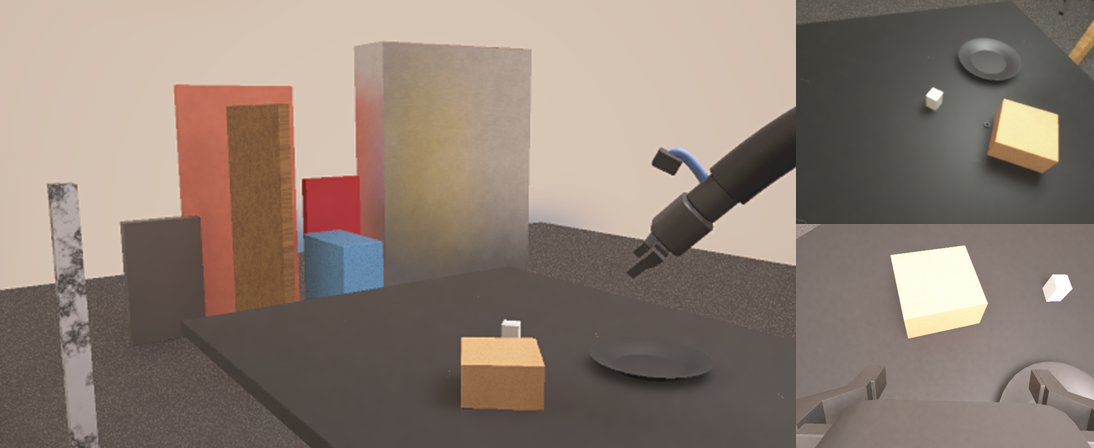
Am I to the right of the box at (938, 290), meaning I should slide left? Yes
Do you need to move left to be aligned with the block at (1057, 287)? No
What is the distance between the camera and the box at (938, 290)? 33.4 cm
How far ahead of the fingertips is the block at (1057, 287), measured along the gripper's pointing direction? 27.9 cm
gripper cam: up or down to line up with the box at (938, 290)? Up
